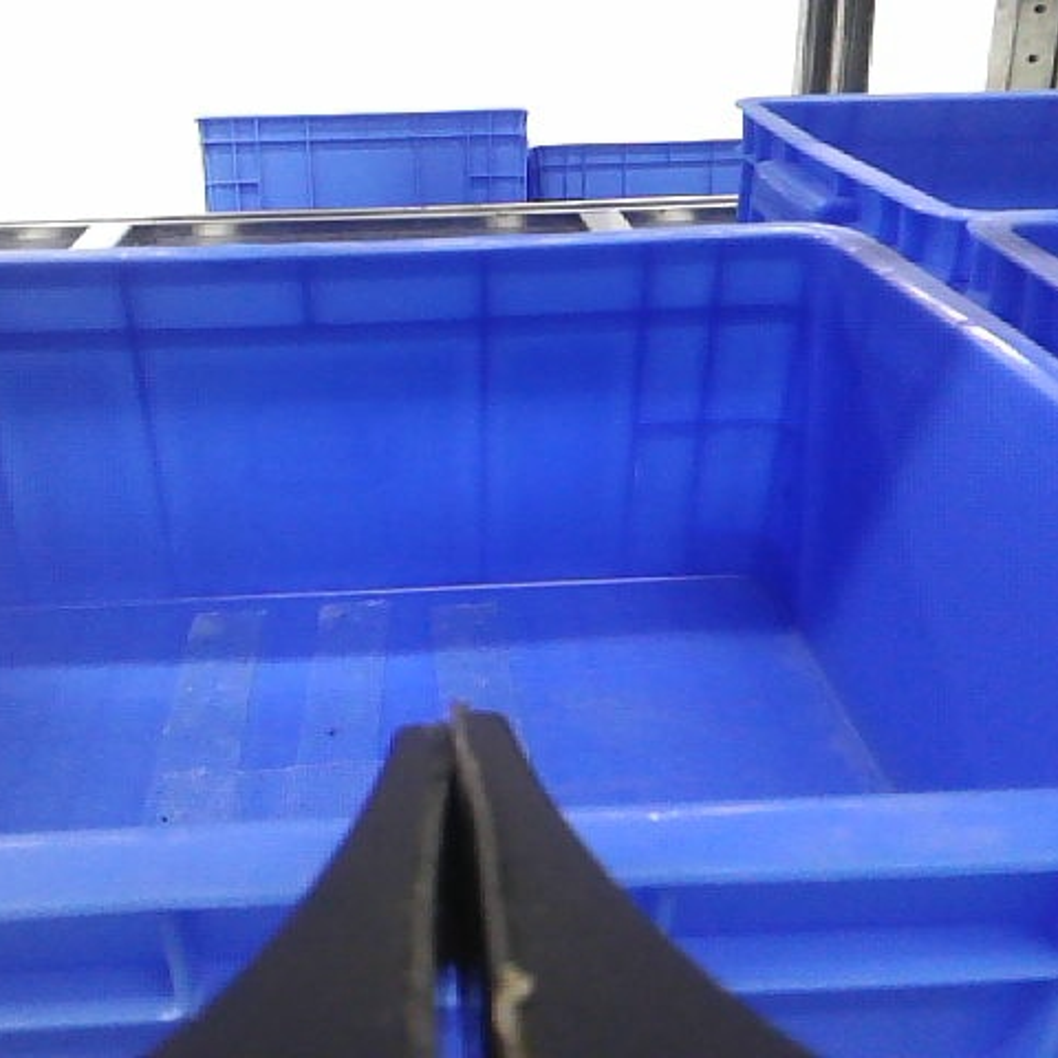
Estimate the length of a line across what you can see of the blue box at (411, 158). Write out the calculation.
Real size ≈ 34.9 cm
Edge pixels: (207, 164), (526, 156)
Apparent size = sqrt((526 - 207)^2 + (164 - 156)^2) = 319 px
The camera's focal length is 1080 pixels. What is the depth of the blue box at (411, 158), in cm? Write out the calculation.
Distance = focal length * real size / apparent size = 1080 * 34.9 / 319 = 118.2 cm
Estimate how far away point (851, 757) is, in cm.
37.2
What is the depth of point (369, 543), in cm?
45.2
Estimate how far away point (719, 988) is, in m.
0.068
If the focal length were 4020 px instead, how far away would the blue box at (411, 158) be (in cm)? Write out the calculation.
Distance = focal length * real size / apparent size = 4020 * 34.9 / 319 = 439.8 cm
